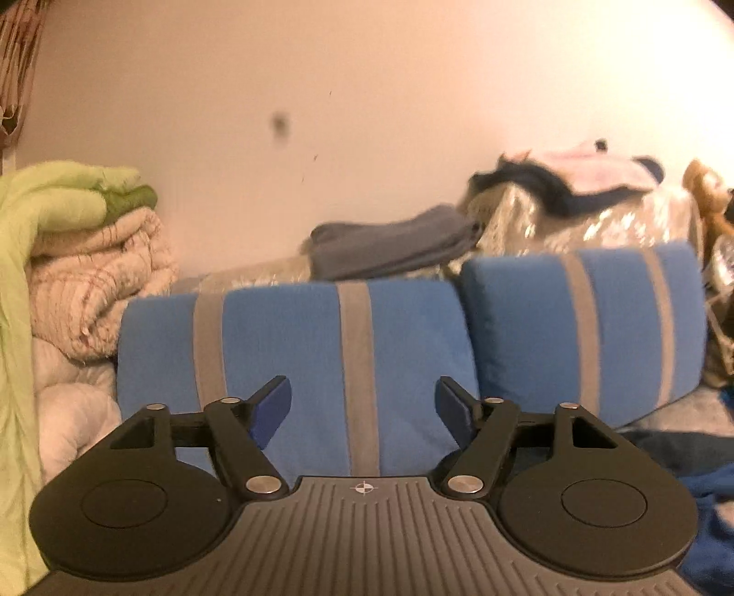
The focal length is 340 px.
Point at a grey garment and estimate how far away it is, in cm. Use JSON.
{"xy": [345, 251], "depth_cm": 60.3}
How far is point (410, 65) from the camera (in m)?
0.65
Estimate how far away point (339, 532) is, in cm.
4.8
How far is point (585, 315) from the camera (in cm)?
46.6
